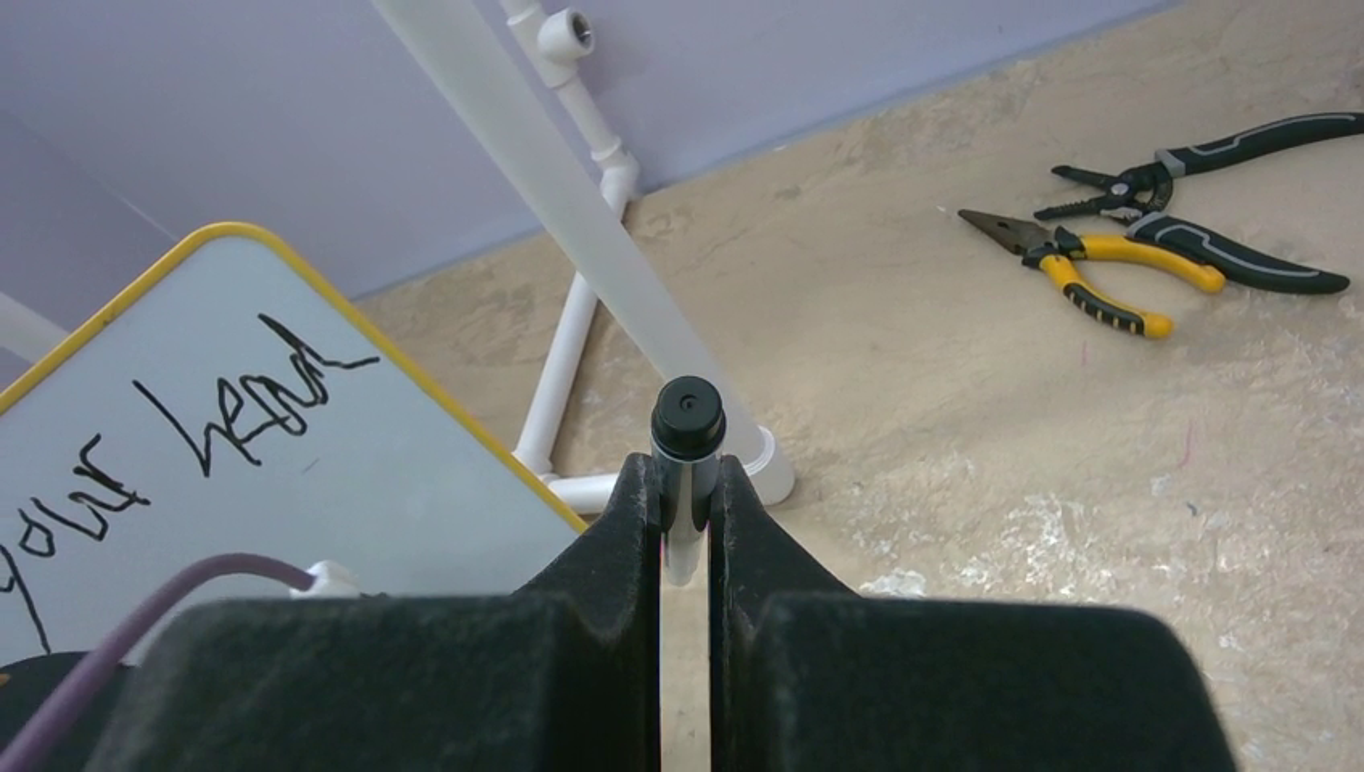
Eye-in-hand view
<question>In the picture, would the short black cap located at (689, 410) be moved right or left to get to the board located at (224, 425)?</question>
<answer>Left</answer>
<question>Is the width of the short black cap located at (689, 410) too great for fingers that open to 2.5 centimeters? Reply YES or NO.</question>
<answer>NO</answer>
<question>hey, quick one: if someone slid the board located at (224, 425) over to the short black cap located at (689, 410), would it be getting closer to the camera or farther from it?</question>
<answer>Closer</answer>
